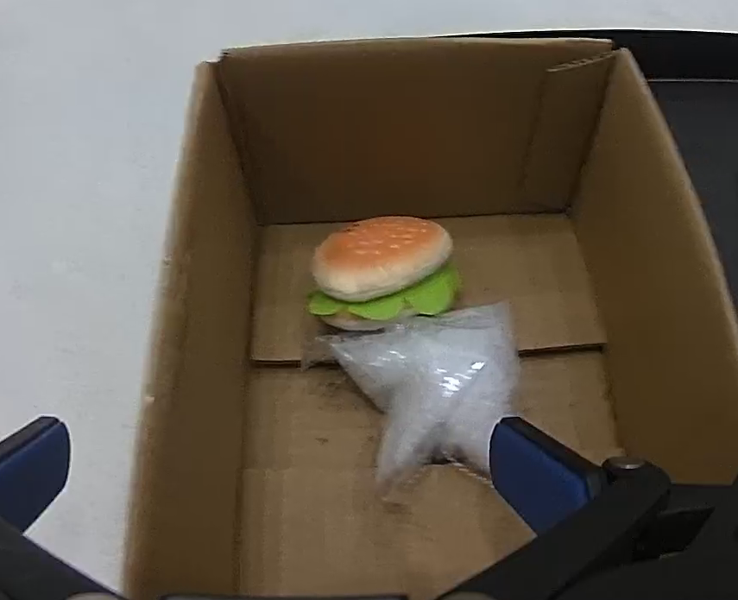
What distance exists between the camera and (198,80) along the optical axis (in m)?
0.19

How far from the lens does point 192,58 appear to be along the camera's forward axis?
0.36 meters

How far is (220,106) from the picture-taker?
0.676ft

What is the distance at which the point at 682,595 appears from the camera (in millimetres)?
61

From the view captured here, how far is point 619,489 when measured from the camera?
8.8 centimetres

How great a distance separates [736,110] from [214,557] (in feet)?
1.06

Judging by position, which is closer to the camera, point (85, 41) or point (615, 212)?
point (615, 212)

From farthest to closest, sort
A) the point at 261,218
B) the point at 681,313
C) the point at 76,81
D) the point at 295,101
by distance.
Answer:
the point at 76,81, the point at 261,218, the point at 295,101, the point at 681,313

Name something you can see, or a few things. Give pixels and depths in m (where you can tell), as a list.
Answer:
- plush burger (382,272): 0.208 m
- open cardboard box (670,179): 0.171 m
- clear plastic bag (432,385)

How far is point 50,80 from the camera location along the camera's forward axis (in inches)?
14.24

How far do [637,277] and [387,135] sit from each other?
0.329 ft

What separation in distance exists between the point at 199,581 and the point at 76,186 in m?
0.23

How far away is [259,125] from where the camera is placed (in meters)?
0.22

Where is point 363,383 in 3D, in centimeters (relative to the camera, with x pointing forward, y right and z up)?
(21.2, -0.1, -2.8)

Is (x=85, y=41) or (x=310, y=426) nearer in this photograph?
(x=310, y=426)

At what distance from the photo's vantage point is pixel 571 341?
230 mm

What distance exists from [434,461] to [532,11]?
11.10 inches

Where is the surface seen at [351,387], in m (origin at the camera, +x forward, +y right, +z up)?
(0.230, -0.006, -0.031)
